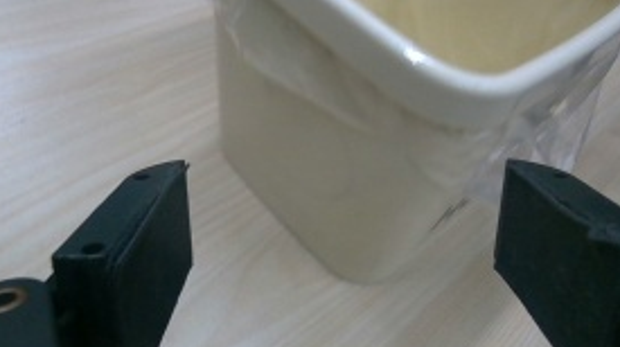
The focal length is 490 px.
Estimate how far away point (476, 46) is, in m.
0.30
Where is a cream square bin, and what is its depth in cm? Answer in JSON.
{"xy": [427, 19], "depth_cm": 31.5}
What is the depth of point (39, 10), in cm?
37.2
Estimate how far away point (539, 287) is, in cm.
8.6
